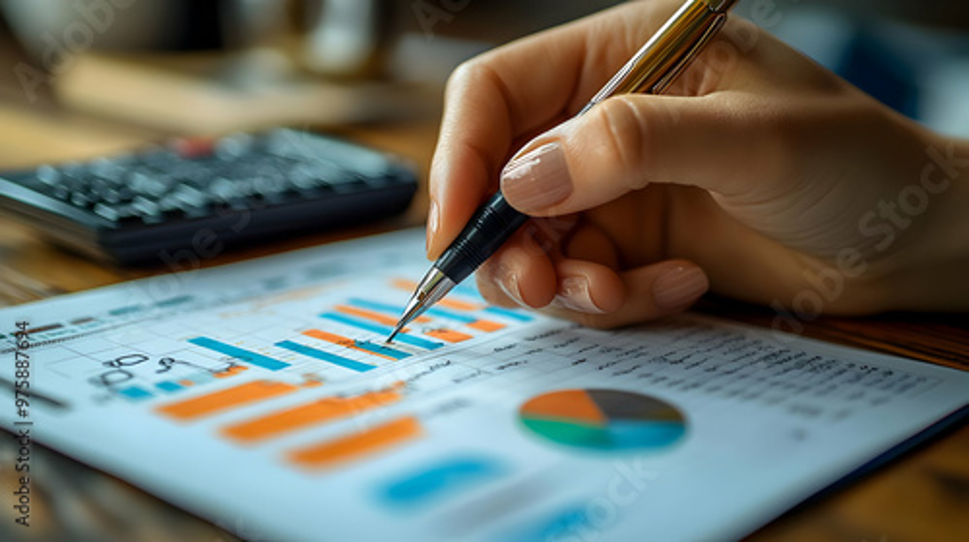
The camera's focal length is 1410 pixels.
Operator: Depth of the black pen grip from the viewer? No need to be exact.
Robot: about 34 centimeters
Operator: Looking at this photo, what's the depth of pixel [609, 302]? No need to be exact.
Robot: about 34 centimeters
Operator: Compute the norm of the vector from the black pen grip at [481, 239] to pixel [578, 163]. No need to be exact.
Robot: about 4 centimeters
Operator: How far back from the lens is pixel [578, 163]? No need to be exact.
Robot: about 31 centimeters
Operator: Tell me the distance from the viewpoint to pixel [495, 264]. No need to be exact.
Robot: about 35 centimeters
